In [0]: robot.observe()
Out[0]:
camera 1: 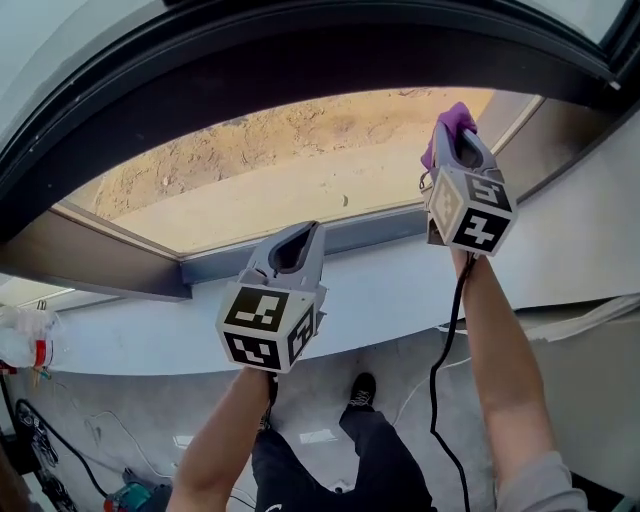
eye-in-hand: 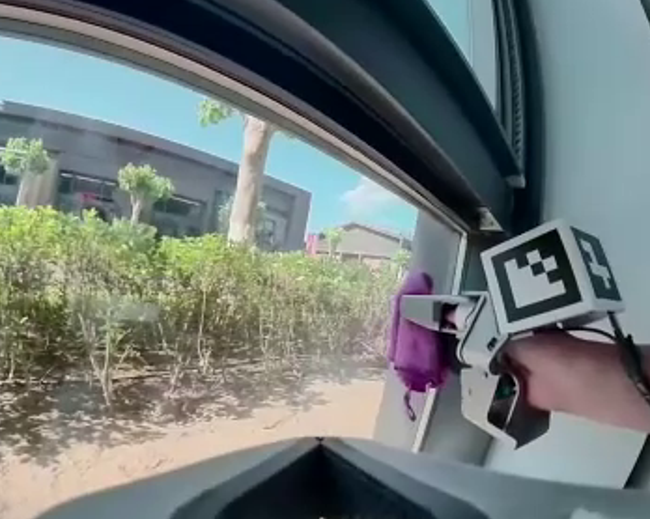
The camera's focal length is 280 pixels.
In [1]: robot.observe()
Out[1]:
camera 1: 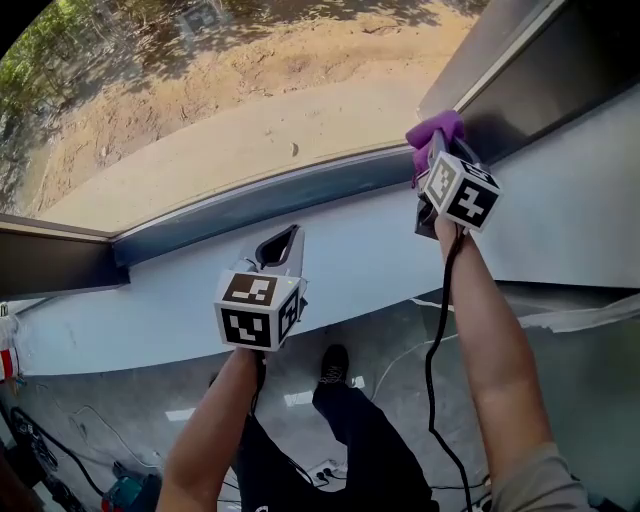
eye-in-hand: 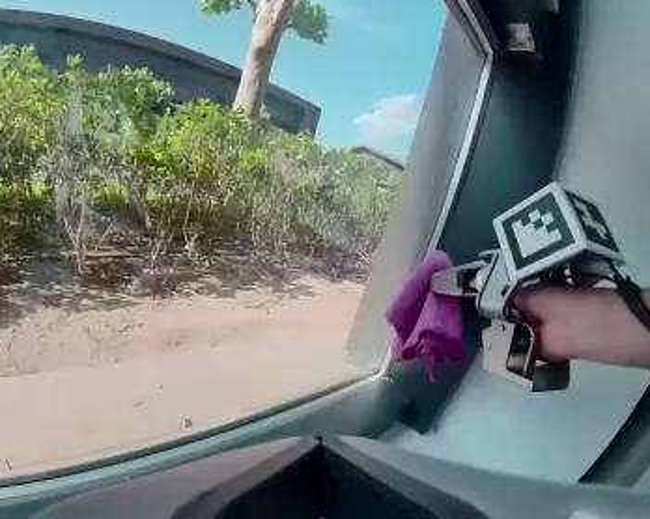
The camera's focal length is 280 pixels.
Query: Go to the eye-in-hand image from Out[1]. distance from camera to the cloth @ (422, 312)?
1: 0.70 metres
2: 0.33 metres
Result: 2
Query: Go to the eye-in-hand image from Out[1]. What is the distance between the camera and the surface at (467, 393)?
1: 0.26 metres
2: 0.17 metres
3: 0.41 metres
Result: 3
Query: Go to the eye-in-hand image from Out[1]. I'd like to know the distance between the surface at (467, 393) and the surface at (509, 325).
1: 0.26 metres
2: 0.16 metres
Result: 1
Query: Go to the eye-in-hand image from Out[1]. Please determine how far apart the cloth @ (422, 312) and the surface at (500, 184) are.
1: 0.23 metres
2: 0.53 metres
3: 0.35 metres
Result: 1
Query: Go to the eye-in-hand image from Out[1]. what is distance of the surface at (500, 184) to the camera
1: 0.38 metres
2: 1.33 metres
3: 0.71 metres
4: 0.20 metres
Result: 1
